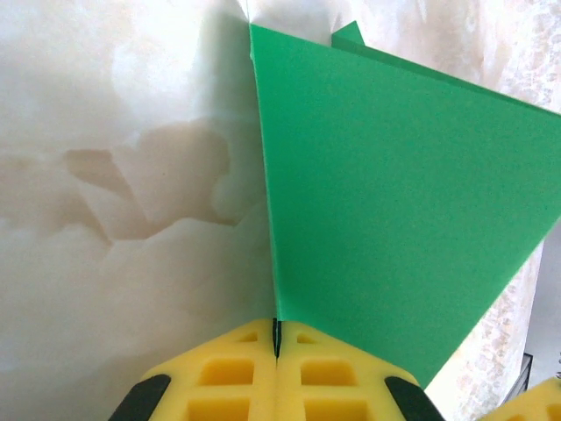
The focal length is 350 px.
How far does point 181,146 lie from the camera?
0.277 feet

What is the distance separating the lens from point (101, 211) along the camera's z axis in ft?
0.242

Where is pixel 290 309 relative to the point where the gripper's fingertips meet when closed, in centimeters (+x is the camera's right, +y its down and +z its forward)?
(0.4, -0.5, 1.3)

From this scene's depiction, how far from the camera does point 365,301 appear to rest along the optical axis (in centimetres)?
10.1

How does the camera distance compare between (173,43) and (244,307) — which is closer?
(173,43)

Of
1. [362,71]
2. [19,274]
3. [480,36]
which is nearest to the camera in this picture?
[19,274]

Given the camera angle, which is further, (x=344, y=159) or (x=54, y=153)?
(x=344, y=159)

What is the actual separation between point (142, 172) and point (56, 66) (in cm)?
2.6

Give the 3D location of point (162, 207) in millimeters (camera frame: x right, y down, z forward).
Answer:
(-27, -1, 83)

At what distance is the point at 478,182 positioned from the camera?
3.43 inches

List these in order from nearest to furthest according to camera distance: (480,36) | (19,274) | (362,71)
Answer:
(19,274) < (362,71) < (480,36)

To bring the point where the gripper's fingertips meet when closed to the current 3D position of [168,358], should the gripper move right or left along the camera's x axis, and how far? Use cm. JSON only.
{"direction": "left", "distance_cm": 2.9}

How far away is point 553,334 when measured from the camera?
1.795ft

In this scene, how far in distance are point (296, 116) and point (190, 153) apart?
0.031m

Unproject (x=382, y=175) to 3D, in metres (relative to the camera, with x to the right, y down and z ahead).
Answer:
(0.029, -0.010, 0.093)

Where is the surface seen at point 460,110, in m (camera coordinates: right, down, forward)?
(0.047, -0.026, 0.086)

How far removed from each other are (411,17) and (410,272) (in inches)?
4.63

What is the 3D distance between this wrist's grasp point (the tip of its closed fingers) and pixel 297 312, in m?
0.015

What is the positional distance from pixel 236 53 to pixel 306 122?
2.6 centimetres

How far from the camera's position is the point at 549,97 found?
1.216 ft

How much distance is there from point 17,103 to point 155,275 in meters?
0.046

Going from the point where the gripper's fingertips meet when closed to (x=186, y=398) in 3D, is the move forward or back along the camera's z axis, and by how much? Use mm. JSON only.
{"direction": "back", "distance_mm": 36}

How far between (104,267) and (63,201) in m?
0.017

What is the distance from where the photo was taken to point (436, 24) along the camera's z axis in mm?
166

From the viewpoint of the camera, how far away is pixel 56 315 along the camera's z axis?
0.232 feet

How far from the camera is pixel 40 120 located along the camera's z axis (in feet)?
0.209
